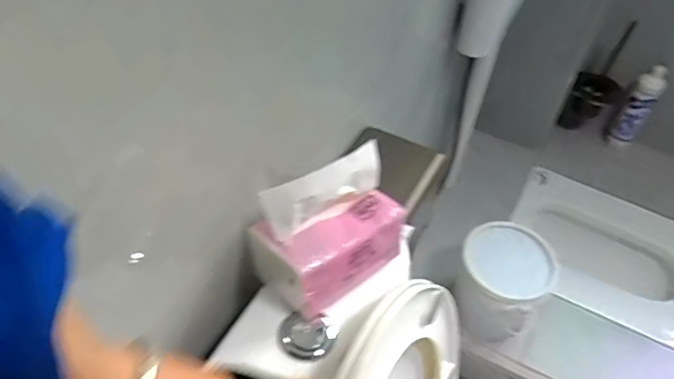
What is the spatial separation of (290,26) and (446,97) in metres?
0.417

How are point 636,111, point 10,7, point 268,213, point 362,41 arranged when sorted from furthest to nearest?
point 636,111 > point 362,41 > point 10,7 > point 268,213

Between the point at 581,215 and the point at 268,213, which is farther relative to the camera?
the point at 581,215

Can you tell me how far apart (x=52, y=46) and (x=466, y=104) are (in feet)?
3.025

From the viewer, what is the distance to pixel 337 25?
4.276 feet

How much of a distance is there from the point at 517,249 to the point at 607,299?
346 mm

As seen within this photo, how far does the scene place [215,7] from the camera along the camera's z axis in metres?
1.451

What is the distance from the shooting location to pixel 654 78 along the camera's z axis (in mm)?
1732

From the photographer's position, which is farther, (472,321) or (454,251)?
(454,251)

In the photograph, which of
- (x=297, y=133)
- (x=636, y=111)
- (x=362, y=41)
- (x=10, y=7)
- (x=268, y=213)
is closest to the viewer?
(x=268, y=213)

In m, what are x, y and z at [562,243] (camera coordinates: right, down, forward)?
(0.695, 0.166, 1.707)

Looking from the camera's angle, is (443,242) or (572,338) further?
(443,242)

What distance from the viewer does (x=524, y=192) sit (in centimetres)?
167.5

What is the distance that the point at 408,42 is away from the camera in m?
1.179

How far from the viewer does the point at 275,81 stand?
1.485 m

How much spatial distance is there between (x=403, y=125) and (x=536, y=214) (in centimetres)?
57.3

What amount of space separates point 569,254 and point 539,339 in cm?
49.5

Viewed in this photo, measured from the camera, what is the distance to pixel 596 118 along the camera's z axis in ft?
5.834

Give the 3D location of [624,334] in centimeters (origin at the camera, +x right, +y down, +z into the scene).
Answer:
(69.7, 35.1, 133.5)

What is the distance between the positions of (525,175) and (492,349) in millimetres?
624

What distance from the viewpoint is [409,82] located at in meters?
1.272

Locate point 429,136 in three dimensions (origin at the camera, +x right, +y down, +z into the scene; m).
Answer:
(0.229, -0.131, 1.385)

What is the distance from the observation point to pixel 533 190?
1671mm
